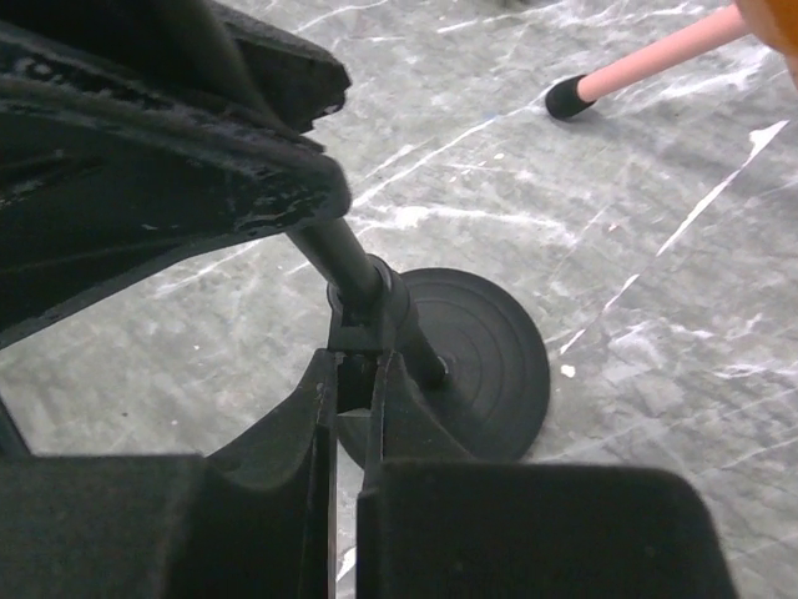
How far is the pink tripod leg displaced sideways from the gripper fingers?
I need to move sideways to line up with the pink tripod leg, and the move is 14 cm to the right.
What forward distance along the gripper's pointing direction separates the fingertips from the pink tripod leg?
Along the tool axis, the pink tripod leg sits beyond the tool tip by 14 cm.
